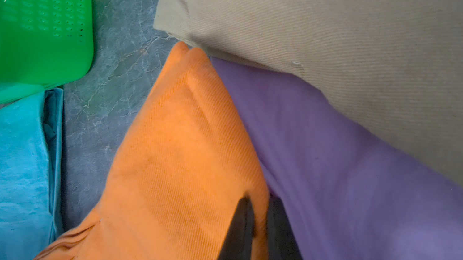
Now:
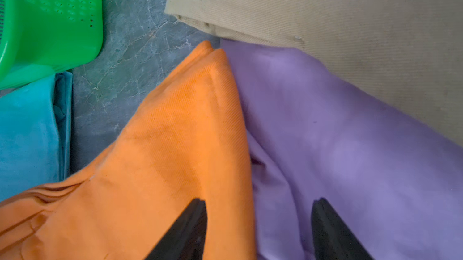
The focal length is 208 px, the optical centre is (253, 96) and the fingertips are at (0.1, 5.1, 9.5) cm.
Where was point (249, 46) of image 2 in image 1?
[243, 68]
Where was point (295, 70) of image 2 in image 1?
[296, 97]
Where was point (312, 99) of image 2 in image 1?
[317, 130]
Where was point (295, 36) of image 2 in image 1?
[292, 62]
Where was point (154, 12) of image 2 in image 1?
[145, 27]
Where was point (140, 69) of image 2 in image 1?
[131, 87]
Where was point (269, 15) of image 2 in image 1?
[263, 37]
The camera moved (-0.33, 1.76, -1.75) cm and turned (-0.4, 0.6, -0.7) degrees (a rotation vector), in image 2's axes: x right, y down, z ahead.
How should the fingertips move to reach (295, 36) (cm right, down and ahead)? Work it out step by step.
Same point in image 1: (292, 62)
Lens distortion: small, but non-square pixels can throw off triangulation
Estimated depth ≈ 14.6 cm
Right of the camera ≈ 2.9 cm
Down from the camera ≈ -3.9 cm
From the fingertips = (right, down, depth) - fingertips = (2.9, -3.9, 14.6) - (0.1, 5.1, 9.5) = (2.8, -9.0, 5.1) cm
Would closing now pinch that exact spot? no
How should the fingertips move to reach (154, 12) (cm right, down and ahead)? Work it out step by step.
Same point in image 1: (145, 27)
Lens distortion: small, but non-square pixels can throw off triangulation
Estimated depth ≈ 24.2 cm
Right of the camera ≈ -11.6 cm
Down from the camera ≈ -9.1 cm
From the fingertips = (right, down, depth) - fingertips = (-11.6, -9.1, 24.2) - (0.1, 5.1, 9.5) = (-11.7, -14.2, 14.7) cm
Would closing now pinch that exact spot? no
